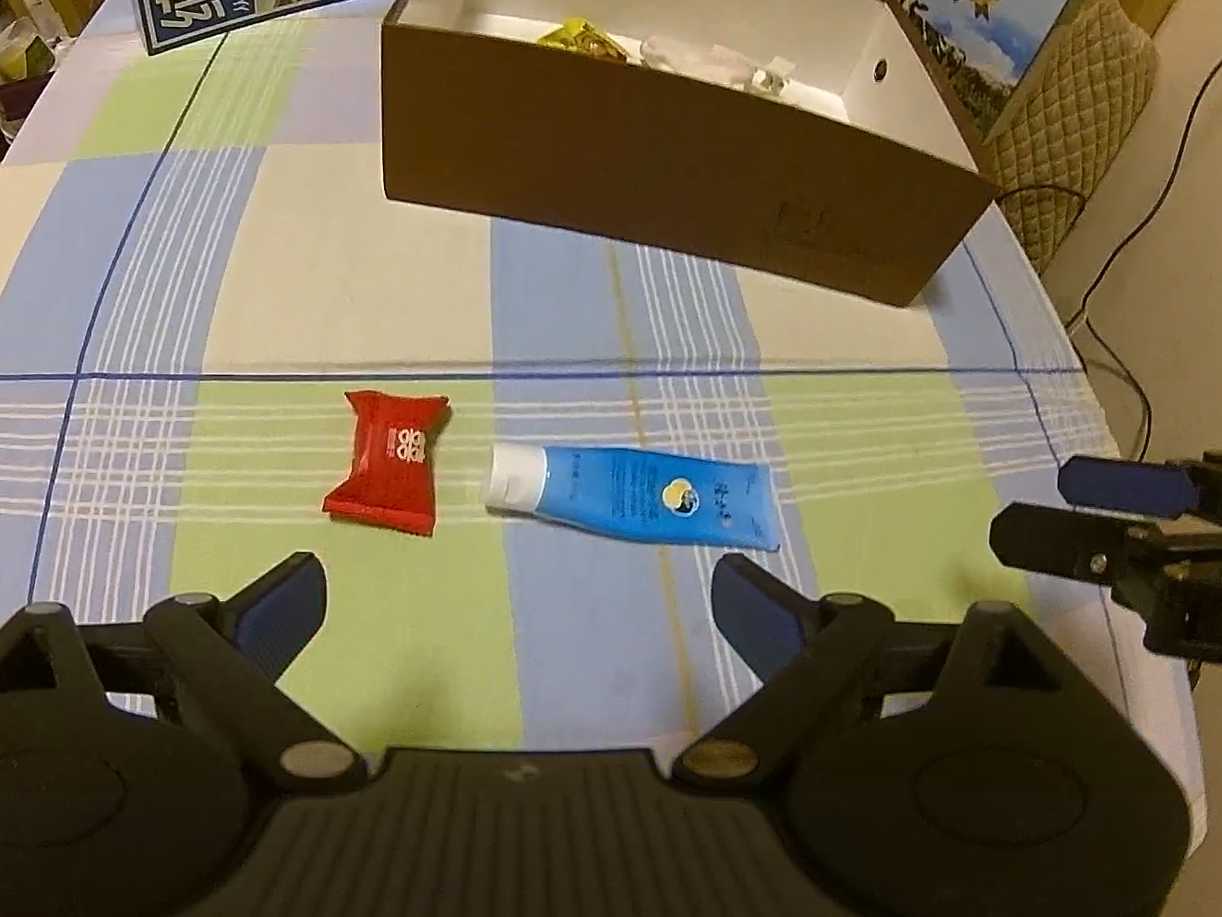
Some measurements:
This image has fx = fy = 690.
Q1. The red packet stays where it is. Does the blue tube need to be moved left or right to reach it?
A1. left

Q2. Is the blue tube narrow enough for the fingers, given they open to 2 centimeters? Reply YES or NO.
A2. NO

